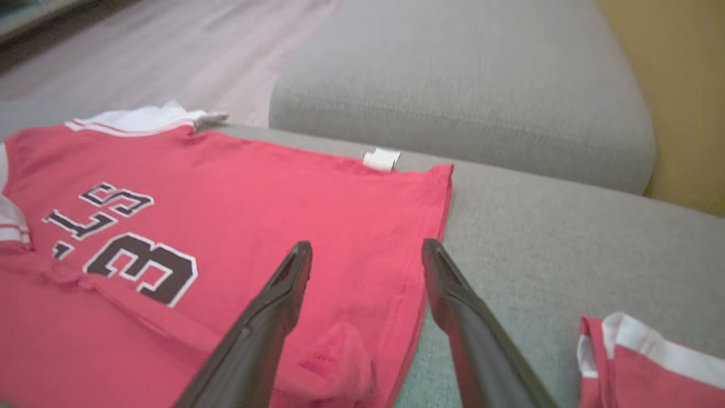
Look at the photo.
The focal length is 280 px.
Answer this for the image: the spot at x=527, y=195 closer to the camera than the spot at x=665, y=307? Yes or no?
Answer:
No
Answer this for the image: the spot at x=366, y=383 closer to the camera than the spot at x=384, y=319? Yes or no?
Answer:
Yes
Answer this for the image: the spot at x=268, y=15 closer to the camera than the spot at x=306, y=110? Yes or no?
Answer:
No
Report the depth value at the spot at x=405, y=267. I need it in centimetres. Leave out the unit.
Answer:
18.0
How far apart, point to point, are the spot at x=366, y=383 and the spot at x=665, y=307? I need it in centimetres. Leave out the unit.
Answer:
19.8
